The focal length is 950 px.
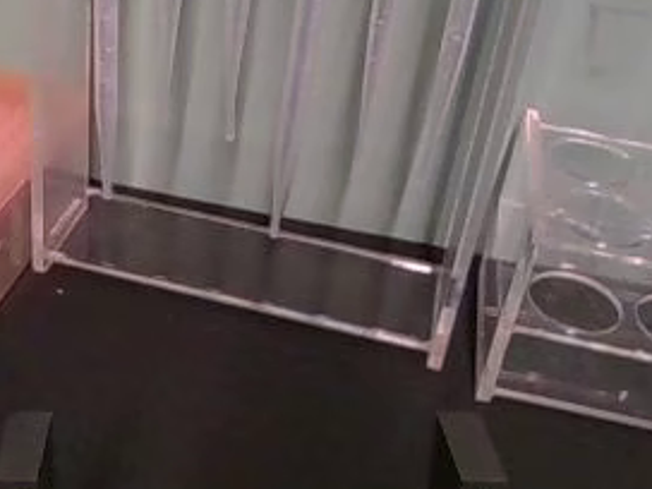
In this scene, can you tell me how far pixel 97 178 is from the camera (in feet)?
1.27

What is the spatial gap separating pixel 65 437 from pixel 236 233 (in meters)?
0.12

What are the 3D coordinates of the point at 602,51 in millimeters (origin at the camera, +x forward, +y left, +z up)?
(340, -96, 68)

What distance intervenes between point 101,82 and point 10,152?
56mm

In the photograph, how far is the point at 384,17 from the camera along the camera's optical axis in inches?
13.20

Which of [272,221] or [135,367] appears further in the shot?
[272,221]

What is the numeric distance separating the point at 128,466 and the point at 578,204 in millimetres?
168

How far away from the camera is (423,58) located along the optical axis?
1.132ft

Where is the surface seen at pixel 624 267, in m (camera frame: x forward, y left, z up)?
(0.306, -0.090, -0.006)

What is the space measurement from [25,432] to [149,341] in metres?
0.17

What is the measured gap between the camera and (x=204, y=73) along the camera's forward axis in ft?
1.19

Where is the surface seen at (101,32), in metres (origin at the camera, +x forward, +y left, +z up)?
(0.348, 0.085, 0.081)

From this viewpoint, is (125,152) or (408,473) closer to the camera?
(408,473)

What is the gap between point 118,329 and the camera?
1.084ft

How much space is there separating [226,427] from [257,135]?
12.4cm

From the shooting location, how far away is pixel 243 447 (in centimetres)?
29.9

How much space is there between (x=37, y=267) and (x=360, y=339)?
122 millimetres

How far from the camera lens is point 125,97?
0.37 metres

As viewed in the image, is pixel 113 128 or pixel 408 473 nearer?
pixel 408 473

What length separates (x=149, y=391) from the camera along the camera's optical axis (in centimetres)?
31.0

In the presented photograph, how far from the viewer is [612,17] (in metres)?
0.33
